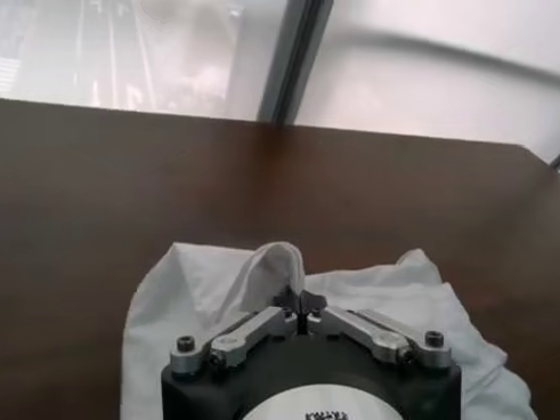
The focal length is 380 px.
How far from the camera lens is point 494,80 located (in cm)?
106.7

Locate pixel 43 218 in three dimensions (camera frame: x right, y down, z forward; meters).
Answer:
(-0.251, 0.009, 0.399)

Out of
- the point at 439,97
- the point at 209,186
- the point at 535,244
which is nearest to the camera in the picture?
the point at 209,186

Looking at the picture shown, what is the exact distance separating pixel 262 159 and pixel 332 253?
0.198 metres

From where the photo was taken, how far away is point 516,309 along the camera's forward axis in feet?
1.646

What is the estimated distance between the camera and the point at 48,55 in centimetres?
66.5

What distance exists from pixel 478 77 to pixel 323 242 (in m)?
0.850

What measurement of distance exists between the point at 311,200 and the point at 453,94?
2.428 ft

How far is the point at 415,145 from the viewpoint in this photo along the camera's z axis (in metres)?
0.779

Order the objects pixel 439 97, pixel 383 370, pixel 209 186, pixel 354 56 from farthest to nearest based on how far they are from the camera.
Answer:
pixel 439 97 > pixel 354 56 > pixel 209 186 > pixel 383 370

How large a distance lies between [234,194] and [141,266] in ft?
0.546

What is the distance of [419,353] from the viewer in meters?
0.158

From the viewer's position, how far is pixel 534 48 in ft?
3.401

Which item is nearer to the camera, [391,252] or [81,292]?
[81,292]

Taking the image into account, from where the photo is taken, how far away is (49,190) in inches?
16.96

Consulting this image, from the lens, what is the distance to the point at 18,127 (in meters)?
0.493

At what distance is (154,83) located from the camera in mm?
761

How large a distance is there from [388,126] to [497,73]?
1.143 ft

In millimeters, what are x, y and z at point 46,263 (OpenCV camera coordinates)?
(-225, 51, 361)

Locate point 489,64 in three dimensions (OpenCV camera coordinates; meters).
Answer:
(0.580, -0.401, 1.022)

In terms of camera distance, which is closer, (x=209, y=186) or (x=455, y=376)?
(x=455, y=376)

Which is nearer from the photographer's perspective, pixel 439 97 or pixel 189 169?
pixel 189 169

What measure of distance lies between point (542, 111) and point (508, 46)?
0.362m
